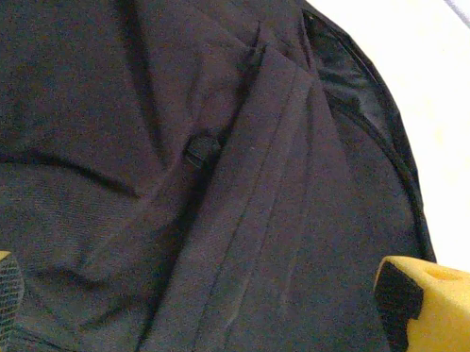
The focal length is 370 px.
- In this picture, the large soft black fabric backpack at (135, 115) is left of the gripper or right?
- left
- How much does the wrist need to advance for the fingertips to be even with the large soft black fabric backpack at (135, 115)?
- 10.1 centimetres
